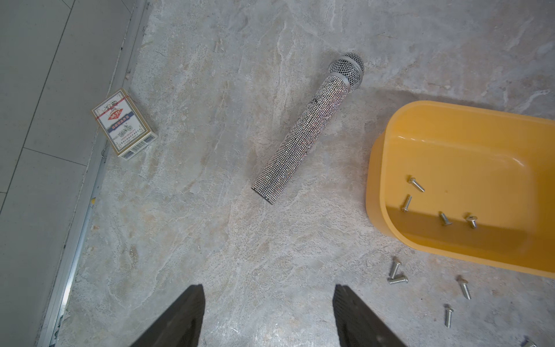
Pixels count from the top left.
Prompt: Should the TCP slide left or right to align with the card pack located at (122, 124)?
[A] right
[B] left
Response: B

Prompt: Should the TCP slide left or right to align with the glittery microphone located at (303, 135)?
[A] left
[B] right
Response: B

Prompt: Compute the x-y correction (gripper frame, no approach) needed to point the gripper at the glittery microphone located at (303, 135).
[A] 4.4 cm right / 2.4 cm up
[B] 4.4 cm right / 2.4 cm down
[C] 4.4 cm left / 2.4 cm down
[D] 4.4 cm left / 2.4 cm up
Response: A

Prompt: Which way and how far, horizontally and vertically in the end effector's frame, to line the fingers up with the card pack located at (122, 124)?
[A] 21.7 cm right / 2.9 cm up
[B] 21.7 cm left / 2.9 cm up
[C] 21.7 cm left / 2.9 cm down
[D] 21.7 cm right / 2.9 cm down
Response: B

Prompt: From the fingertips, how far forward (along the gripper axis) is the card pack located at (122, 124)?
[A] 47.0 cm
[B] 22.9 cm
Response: B

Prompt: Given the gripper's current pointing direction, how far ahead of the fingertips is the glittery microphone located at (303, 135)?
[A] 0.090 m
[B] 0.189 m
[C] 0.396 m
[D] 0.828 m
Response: B

